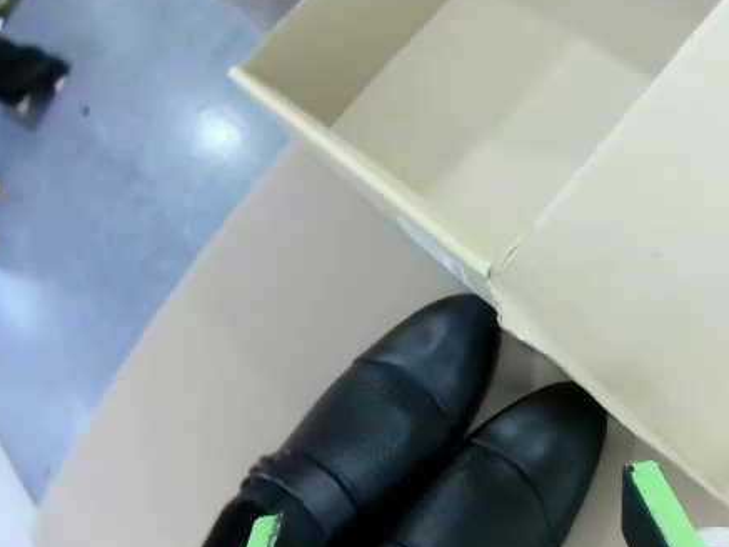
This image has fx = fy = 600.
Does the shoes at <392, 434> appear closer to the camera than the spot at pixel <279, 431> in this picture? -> yes
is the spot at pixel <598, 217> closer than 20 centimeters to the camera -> no
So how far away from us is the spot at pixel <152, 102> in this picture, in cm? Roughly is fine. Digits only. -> 175
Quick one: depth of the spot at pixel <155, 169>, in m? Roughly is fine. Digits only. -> 1.67
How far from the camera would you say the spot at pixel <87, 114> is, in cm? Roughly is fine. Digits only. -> 185
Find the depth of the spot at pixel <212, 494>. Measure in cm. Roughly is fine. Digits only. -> 43
